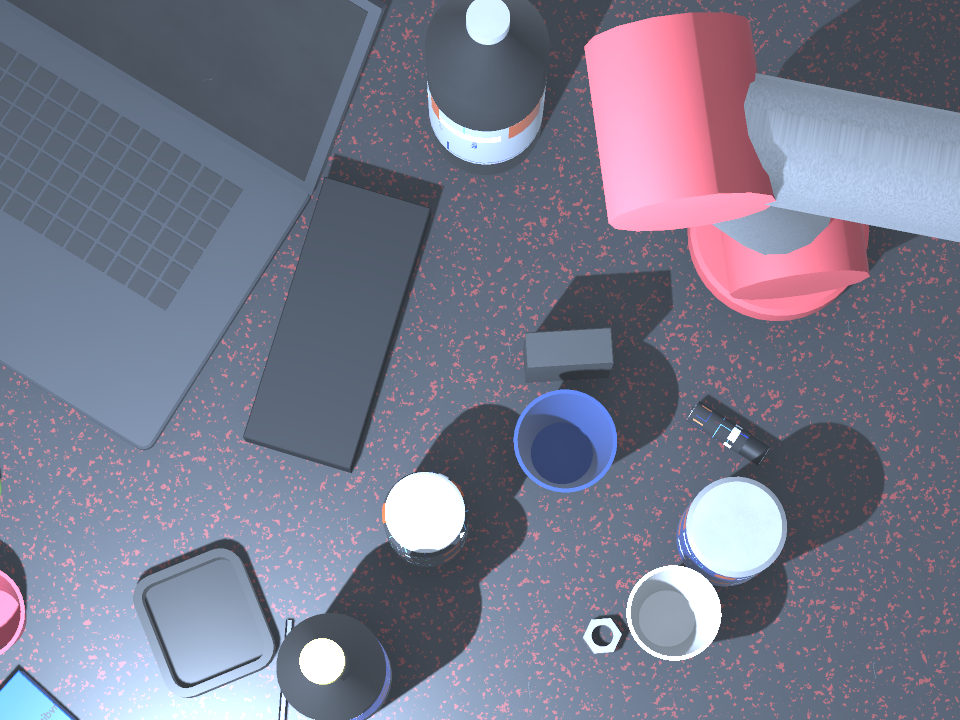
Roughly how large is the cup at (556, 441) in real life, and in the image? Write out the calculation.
Actual span ~ 7.6 cm
Opposite edges: (514, 441), (616, 441)
Span in the image = 616 - 514 = 102 px
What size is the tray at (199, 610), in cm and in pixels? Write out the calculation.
Actual span ~ 9.8 cm
Opposite edges: (180, 563), (228, 683)
Span in the image = sqrt((228 - 180)**2 + (683 - 563)**2) = 129 px
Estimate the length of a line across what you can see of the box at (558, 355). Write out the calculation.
Actual span ~ 6.6 cm
Opposite edges: (524, 357), (612, 352)
Span in the image = sqrt((612 - 524)**2 + (357 - 352)**2) = 88 px
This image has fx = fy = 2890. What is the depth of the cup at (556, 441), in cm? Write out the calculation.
Distance = focal length * actual span / span in the image = 2890 * 7.6 / 102 = 215.3 cm
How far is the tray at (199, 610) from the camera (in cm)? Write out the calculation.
Distance = focal length * actual span / span in the image = 2890 * 9.8 / 129 = 219.6 cm
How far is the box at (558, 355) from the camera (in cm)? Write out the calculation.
Distance = focal length * actual span / span in the image = 2890 * 6.6 / 88 = 216.8 cm
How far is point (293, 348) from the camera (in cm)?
221.0
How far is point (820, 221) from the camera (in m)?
2.084
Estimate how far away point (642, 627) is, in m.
2.208
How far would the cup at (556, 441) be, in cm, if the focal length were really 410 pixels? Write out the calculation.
Distance = focal length * actual span / span in the image = 410 * 7.6 / 102 = 30.5 cm
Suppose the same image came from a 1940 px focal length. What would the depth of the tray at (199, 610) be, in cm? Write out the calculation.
Distance = focal length * actual span / span in the image = 1940 * 9.8 / 129 = 147.4 cm
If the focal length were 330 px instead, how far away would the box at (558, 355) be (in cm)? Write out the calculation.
Distance = focal length * actual span / span in the image = 330 * 6.6 / 88 = 24.8 cm
